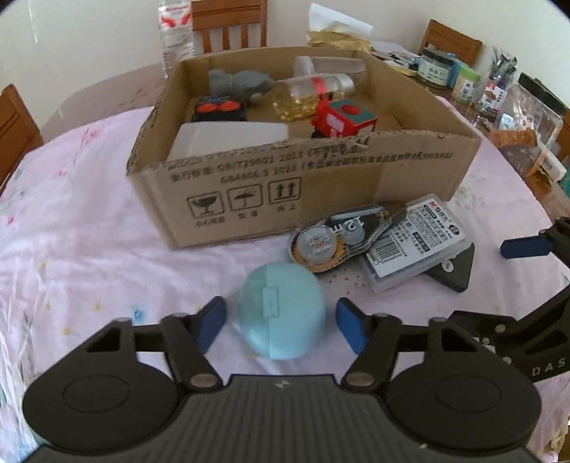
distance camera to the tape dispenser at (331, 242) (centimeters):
17.0
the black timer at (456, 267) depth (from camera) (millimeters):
169
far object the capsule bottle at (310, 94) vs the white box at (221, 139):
capsule bottle
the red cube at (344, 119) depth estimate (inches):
7.1
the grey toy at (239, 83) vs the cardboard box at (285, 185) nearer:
cardboard box
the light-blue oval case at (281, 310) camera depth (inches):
5.3
